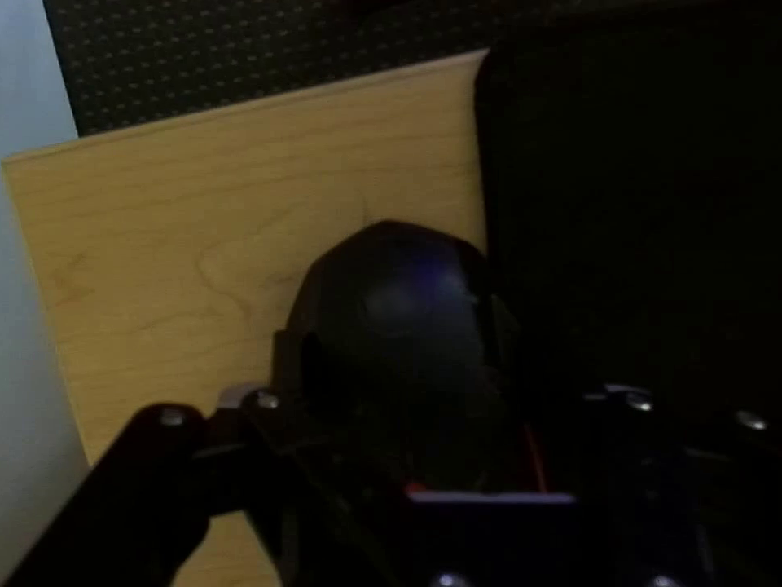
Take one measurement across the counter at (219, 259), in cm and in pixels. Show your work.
True span ≈ 13.7 cm
Edges: (46, 310), (479, 185)
Span in the image = √((479 − 46)² + (310 − 185)²) = 451 px
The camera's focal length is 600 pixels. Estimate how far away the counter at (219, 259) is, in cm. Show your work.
Depth = focal length × true span / span in the image = 600 × 13.7 / 451 = 18.2 cm
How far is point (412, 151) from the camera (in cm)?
16.2
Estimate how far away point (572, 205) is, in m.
0.159
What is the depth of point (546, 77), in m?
0.152
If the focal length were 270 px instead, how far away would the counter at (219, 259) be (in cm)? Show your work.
Depth = focal length × true span / span in the image = 270 × 13.7 / 451 = 8.2 cm
